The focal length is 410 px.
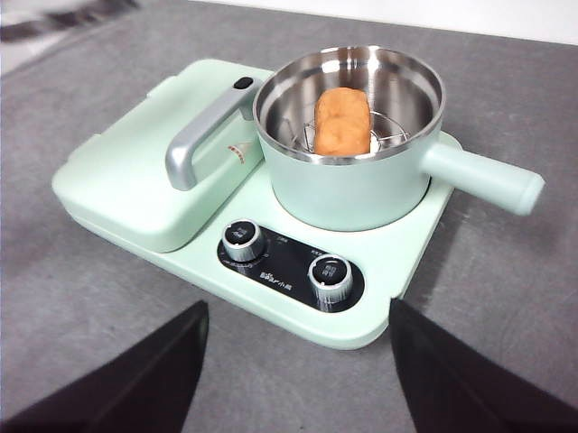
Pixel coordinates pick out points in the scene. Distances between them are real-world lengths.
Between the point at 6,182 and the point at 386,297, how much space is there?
0.533 meters

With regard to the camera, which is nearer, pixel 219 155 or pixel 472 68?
pixel 219 155

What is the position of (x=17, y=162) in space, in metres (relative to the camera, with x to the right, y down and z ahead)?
(-0.396, -0.074, 0.581)

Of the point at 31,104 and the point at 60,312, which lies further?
the point at 31,104

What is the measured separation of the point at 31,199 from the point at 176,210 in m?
0.292

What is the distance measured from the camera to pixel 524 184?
279 mm

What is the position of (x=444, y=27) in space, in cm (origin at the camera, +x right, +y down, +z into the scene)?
(24.4, -30.9, 67.2)

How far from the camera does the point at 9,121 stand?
0.661m

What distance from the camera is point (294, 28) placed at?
29.37 inches

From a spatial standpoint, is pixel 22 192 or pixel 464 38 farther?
pixel 464 38

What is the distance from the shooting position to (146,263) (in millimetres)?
431

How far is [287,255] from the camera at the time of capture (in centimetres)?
34.4

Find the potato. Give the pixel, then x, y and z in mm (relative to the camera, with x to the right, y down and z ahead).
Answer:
(342, 122), at (37, -74, 322)

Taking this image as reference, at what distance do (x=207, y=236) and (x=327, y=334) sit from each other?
14.3cm

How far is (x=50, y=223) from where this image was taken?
1.611ft

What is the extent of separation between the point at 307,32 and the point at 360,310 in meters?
0.586

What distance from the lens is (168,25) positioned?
0.828m

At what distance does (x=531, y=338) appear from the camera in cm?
32.8
